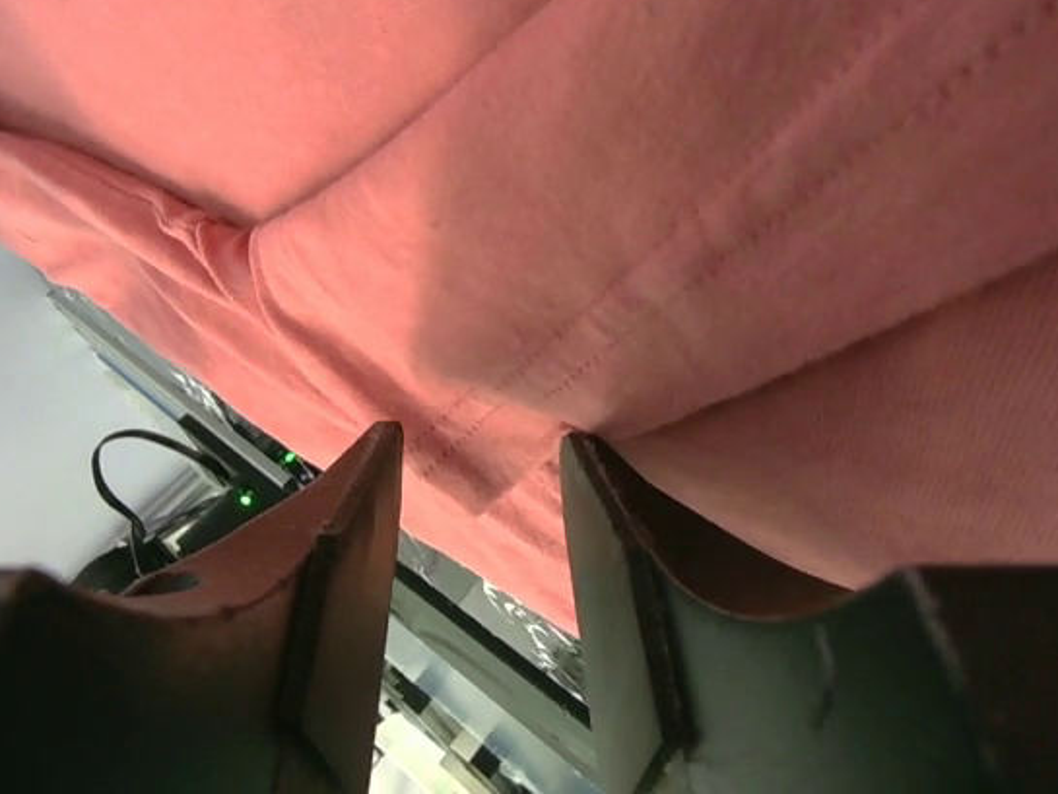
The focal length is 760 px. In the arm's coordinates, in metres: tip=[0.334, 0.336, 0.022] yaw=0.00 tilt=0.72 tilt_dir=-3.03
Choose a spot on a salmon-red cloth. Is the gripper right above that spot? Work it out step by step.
Salmon-red cloth: at (695, 162)
Spot straight below the gripper: (484, 431)
Offset right in the image: about 0.027 m
Offset up in the image: about 0.082 m
Image right, in the arm's axes = (cos(yaw), sin(yaw)) = (cos(0.00), sin(0.00)) = (1.000, 0.000)
Image up, in the arm's axes = (-sin(yaw), cos(yaw)) = (0.000, 1.000)
Move = offset right * image right + offset up * image up = 0.027 * (1.000, 0.000) + 0.082 * (0.000, 1.000) = (0.027, 0.082) m
New position = tip + move = (0.334, 0.336) + (0.027, 0.082) = (0.361, 0.418) m
Length of the move = sqrt(0.027^2 + 0.082^2) = 0.086 m
Lined up (within 0.02 m)? 0.086 >= 0.02, so no
